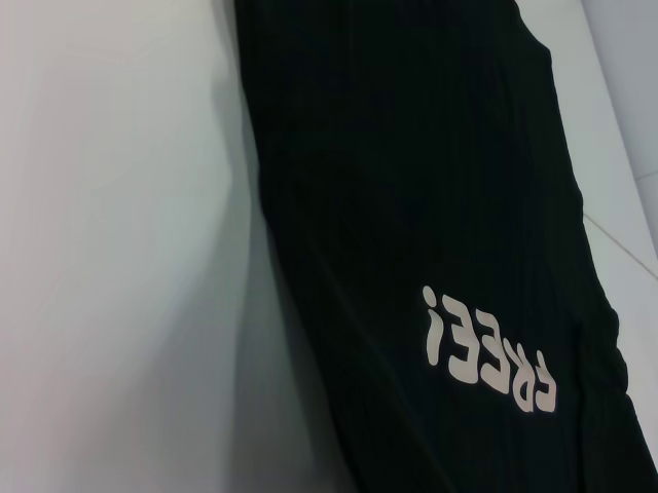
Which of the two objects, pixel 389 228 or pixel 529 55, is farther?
pixel 529 55

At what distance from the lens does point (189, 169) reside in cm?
25.6

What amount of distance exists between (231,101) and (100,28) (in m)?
0.07

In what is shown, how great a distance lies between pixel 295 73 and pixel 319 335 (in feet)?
0.47

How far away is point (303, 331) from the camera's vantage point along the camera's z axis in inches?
10.94

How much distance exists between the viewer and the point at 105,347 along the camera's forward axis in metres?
0.20

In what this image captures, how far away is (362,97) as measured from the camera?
382 millimetres

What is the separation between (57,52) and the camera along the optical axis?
0.22 meters

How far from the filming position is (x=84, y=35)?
0.24 m

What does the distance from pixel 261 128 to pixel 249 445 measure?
0.14 metres

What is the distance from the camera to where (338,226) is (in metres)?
0.32

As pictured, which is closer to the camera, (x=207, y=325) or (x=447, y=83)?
(x=207, y=325)

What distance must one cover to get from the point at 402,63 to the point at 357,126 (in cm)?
10.4

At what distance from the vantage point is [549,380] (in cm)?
46.4

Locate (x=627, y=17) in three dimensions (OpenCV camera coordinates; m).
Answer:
(0.514, -0.393, 1.064)

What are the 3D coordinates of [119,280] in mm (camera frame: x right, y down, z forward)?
(-68, 10, 213)

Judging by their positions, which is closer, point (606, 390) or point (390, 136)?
point (390, 136)
